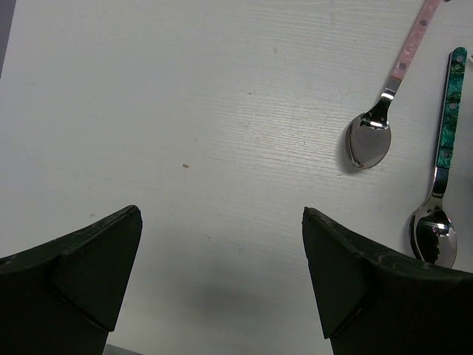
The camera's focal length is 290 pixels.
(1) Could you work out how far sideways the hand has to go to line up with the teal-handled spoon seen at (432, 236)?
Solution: For the teal-handled spoon seen at (432, 236): 18.2 centimeters right.
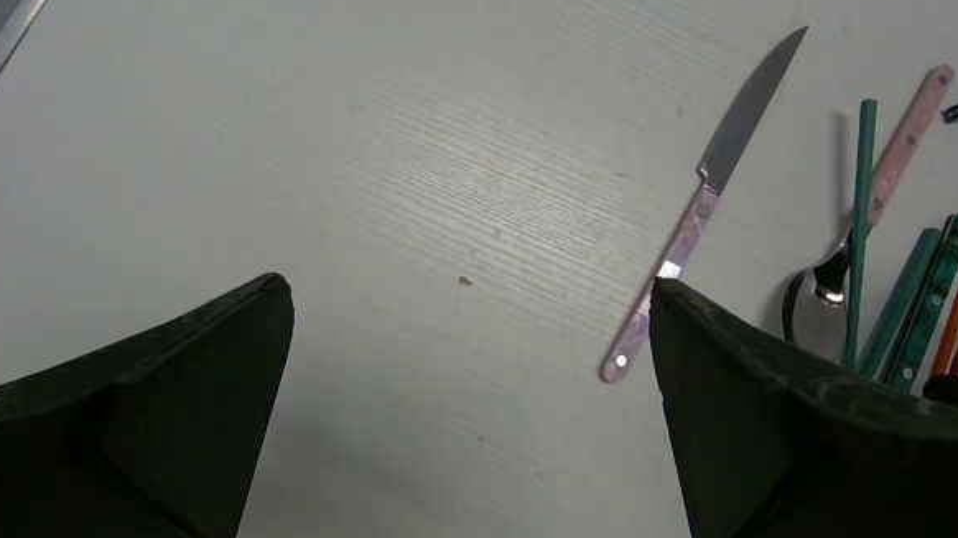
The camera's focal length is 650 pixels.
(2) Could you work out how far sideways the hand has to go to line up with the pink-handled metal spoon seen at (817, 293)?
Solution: For the pink-handled metal spoon seen at (817, 293): 17.7 centimeters right.
